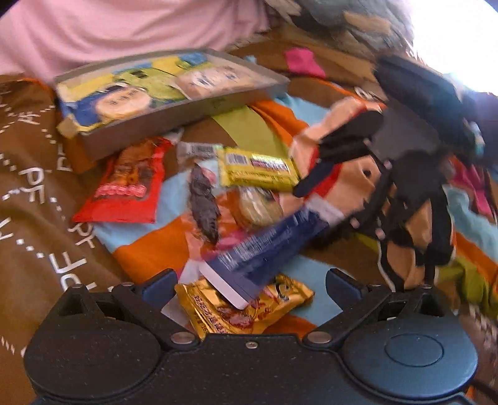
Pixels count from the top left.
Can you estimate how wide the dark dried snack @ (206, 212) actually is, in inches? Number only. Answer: 1.0
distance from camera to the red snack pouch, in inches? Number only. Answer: 7.0
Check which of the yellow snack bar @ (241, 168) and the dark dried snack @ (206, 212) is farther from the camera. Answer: yellow snack bar
